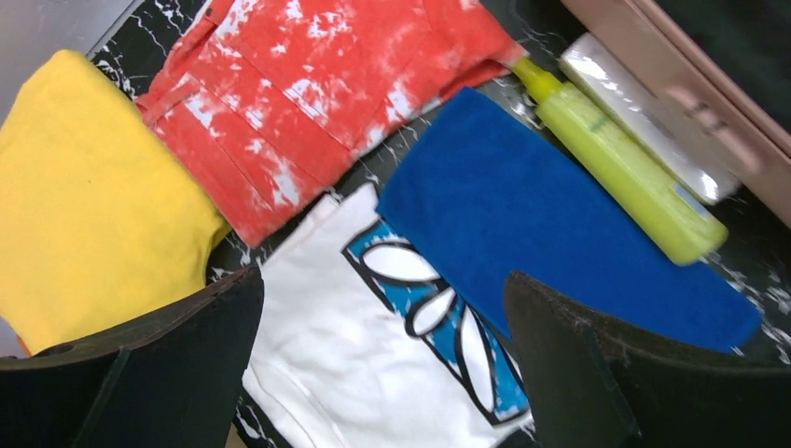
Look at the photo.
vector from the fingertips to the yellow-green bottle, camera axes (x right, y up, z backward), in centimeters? [22.0, 2.6, -15.7]
